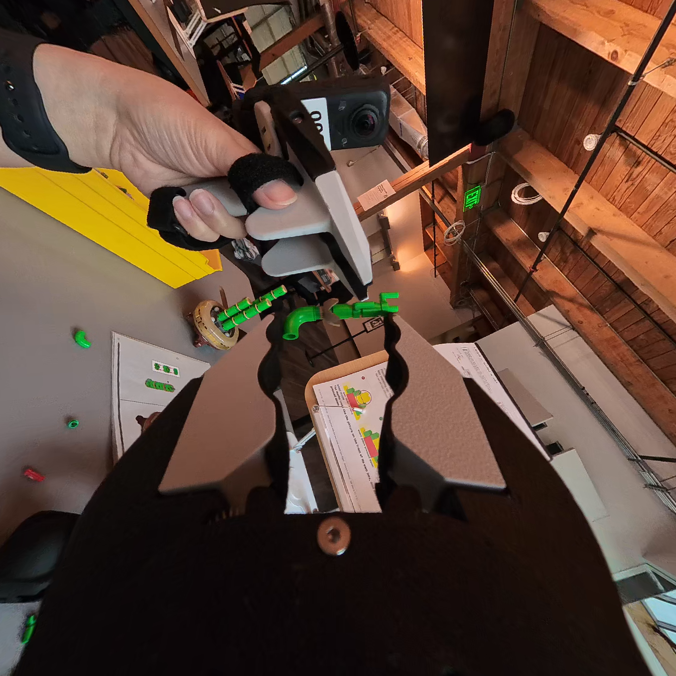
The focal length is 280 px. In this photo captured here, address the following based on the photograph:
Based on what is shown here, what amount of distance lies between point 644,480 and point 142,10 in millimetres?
5726

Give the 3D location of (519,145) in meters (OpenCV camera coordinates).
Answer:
(2.051, -2.171, 3.205)

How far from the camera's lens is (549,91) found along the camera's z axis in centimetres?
274.8

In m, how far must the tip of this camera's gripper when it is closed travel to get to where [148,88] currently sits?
0.167

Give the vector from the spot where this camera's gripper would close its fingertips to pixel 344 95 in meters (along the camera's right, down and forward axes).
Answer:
(0.007, -0.163, 0.053)

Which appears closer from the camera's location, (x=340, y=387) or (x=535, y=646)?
(x=535, y=646)

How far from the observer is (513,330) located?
440.5 centimetres

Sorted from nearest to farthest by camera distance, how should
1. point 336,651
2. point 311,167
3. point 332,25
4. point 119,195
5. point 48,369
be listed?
1. point 336,651
2. point 311,167
3. point 48,369
4. point 119,195
5. point 332,25

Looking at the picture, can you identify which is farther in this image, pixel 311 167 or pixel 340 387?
pixel 340 387

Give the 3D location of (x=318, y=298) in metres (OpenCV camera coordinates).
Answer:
(-0.225, -0.459, 3.261)

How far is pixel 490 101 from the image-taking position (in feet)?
9.630

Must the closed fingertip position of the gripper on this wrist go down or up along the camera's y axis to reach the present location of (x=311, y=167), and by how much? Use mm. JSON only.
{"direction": "up", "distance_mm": 80}

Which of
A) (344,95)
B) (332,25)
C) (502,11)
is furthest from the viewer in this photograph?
(332,25)

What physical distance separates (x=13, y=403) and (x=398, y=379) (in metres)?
0.348

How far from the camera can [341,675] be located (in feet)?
0.121

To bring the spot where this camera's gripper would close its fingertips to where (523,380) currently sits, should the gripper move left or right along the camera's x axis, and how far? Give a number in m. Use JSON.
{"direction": "right", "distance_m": 2.706}

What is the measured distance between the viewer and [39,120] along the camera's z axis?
163 millimetres

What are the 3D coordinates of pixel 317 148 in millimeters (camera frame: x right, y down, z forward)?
(-11, -104, 155)

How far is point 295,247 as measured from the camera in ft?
0.637

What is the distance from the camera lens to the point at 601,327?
3476 mm

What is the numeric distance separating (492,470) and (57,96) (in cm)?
27.5

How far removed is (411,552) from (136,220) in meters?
0.511

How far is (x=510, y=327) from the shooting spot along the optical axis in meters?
4.447

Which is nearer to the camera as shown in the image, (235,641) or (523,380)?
(235,641)

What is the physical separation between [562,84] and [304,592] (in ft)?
13.204

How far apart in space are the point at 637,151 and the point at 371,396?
10.986 feet

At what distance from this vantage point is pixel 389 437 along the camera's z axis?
72mm
